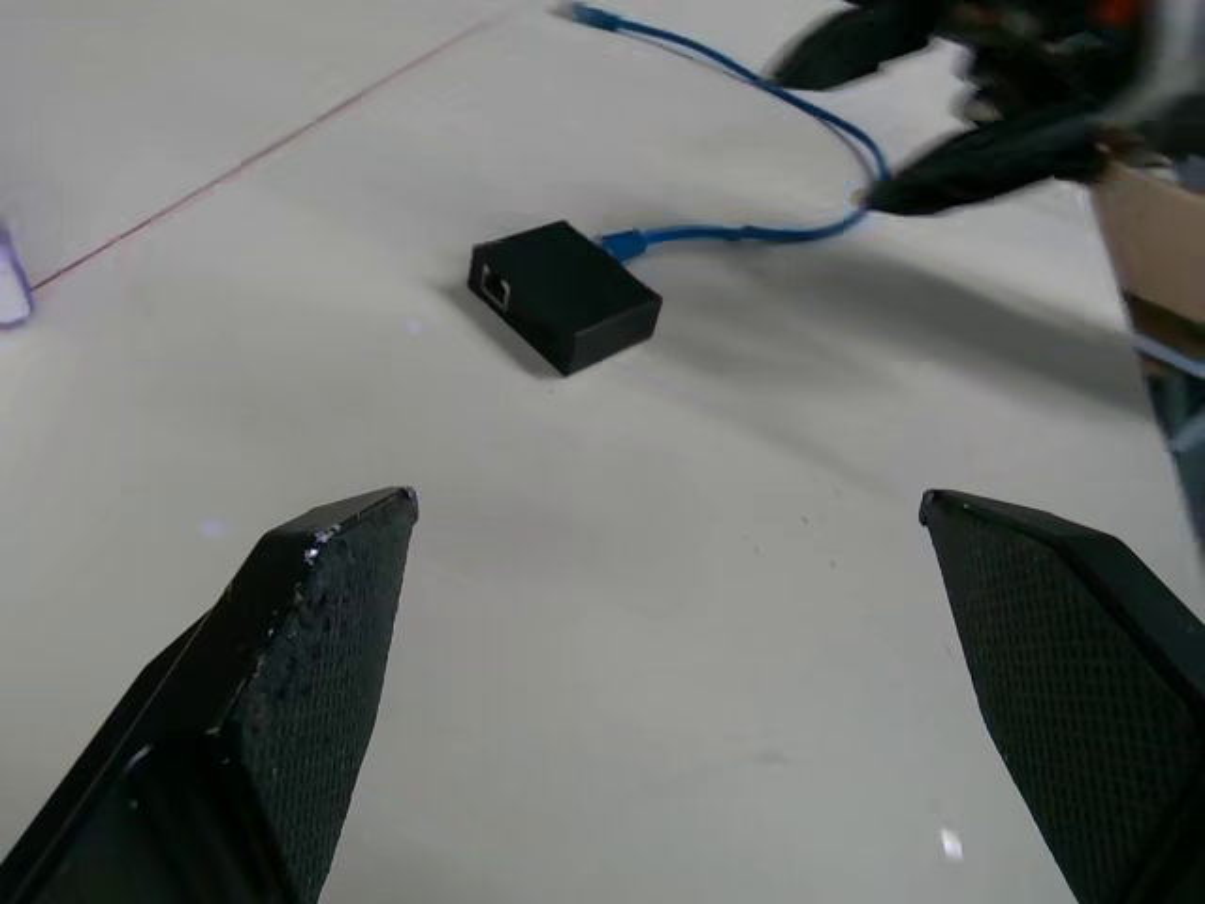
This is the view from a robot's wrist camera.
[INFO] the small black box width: 2.3 inches.
